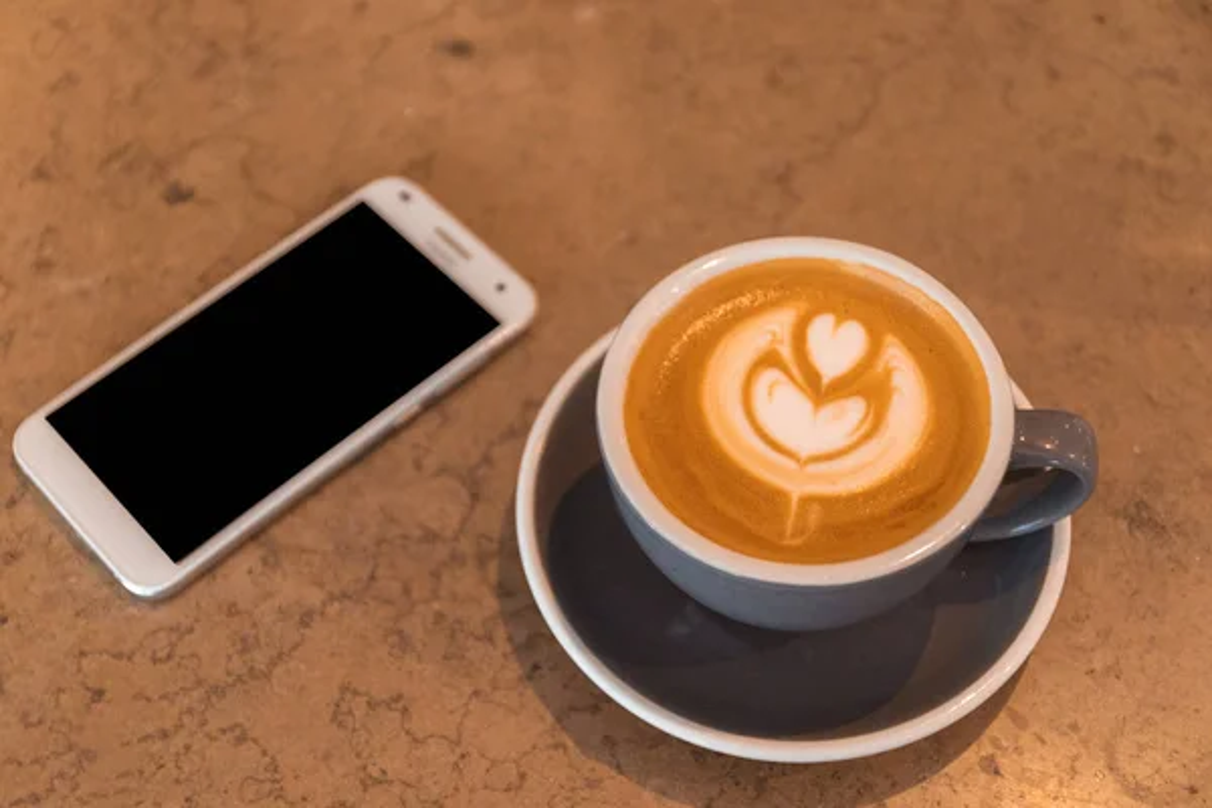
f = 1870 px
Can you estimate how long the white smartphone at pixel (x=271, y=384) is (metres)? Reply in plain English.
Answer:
Measured along its longest side, the white smartphone at pixel (x=271, y=384) is about 0.145 m.
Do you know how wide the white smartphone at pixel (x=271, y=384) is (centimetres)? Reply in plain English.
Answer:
The white smartphone at pixel (x=271, y=384) is approximately 6.3 cm in width.
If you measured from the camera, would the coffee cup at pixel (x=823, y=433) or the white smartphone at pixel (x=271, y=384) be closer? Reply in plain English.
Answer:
Checking the coffee cup at pixel (x=823, y=433) against the white smartphone at pixel (x=271, y=384), the one with less depth is the coffee cup.
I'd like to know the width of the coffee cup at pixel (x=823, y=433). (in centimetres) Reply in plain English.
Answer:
Side to side, the width of the coffee cup at pixel (x=823, y=433) is about 9.7 cm.
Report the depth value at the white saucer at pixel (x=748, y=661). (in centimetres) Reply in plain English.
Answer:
Looking through the camera, the white saucer at pixel (x=748, y=661) is about 48.7 cm away.
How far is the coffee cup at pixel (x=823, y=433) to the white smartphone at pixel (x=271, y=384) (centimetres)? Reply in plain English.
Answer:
The coffee cup at pixel (x=823, y=433) and the white smartphone at pixel (x=271, y=384) are 16.9 cm apart.
